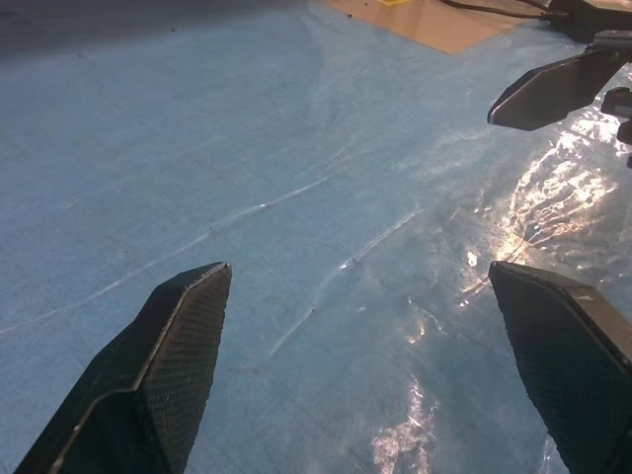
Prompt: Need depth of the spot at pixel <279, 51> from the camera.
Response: 39.5 cm

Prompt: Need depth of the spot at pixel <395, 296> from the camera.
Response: 19.0 cm

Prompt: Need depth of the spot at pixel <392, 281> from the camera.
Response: 19.6 cm

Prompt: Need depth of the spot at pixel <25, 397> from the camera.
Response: 13.7 cm

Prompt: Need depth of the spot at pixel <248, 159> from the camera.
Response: 25.5 cm

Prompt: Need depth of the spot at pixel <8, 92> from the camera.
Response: 27.8 cm

